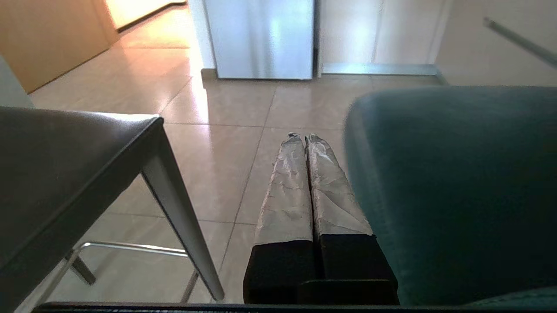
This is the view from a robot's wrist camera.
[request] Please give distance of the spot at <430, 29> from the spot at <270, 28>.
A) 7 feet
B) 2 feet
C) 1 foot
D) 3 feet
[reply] D
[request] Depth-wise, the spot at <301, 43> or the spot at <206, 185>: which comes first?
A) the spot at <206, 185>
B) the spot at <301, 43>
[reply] A
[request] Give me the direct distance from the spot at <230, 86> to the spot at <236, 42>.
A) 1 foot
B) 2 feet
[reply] A
